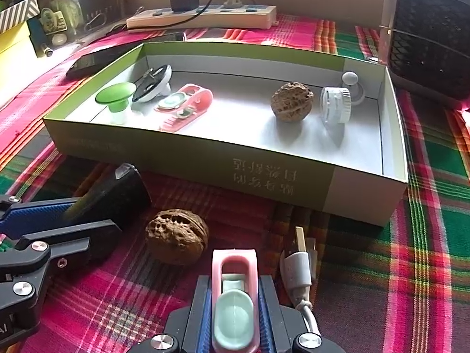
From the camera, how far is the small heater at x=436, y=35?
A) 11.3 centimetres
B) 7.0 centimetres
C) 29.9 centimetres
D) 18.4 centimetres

D)

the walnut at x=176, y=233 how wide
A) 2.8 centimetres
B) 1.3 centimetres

A)

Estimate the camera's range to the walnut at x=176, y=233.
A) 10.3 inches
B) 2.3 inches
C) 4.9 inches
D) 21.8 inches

C)

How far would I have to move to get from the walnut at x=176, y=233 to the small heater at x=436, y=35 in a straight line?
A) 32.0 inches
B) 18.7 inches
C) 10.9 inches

C)

